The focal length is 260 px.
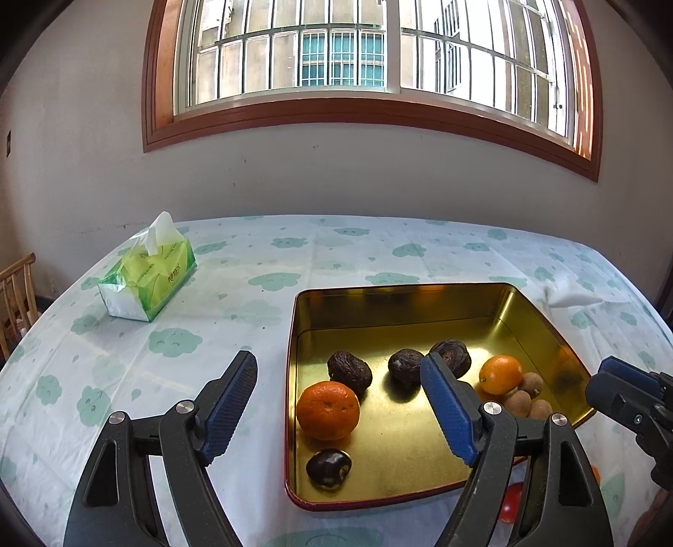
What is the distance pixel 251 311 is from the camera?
27.9 cm

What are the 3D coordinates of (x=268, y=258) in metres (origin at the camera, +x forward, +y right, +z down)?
(0.390, -0.107, -0.040)

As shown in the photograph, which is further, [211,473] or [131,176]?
[131,176]

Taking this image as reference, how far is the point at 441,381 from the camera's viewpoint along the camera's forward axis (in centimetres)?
9.1

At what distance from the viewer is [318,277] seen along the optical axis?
346 mm

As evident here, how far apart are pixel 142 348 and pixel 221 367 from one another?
0.107m

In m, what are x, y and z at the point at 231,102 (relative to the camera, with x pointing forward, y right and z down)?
(0.571, -0.309, -0.533)

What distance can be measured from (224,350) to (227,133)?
1.986ft

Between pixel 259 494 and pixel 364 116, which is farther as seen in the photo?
pixel 364 116

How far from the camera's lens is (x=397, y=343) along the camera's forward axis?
239mm

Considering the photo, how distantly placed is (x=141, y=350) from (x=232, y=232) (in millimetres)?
324

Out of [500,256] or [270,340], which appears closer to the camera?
[270,340]

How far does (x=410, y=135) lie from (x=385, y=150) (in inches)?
3.04

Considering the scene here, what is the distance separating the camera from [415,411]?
0.582 feet

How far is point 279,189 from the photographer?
0.642 m

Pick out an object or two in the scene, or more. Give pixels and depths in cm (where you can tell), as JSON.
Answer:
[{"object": "green tissue box", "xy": [148, 278], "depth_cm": 25.0}, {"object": "wooden chair", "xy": [15, 286]}, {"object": "gold tin tray", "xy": [525, 312], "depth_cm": 21.9}, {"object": "dark glossy fruit", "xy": [329, 468], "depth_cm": 12.2}]

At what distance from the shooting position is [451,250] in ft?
1.415

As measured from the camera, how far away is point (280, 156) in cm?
59.7
